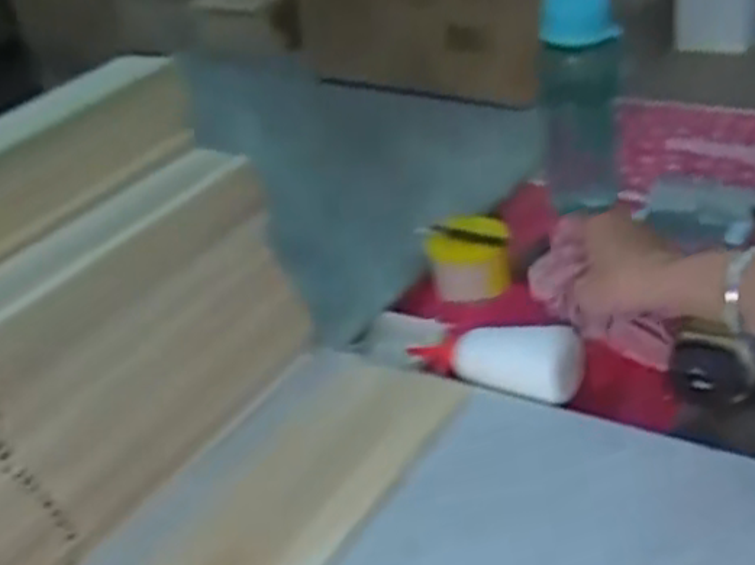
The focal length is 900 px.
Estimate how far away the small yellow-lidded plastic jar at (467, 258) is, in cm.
89.0
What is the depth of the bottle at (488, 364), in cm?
75.8
